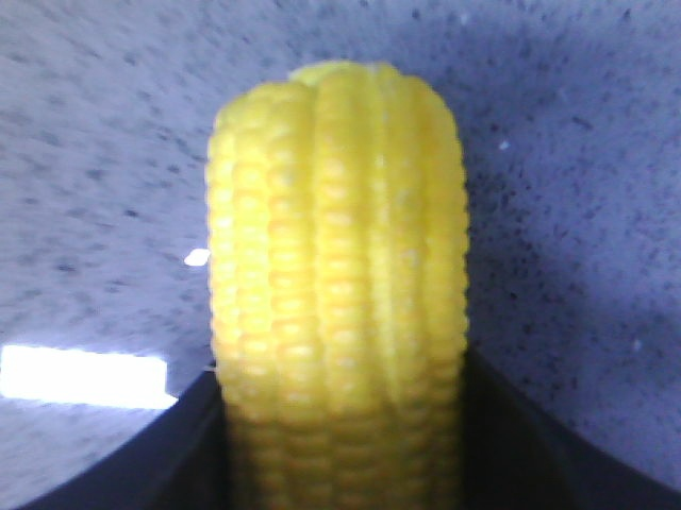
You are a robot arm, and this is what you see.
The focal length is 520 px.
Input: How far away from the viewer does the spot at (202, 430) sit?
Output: Approx. 0.078 meters
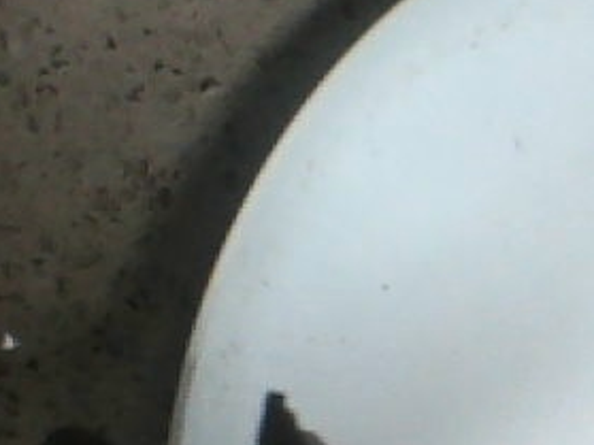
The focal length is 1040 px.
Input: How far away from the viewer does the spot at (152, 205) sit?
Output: Approx. 0.149 meters
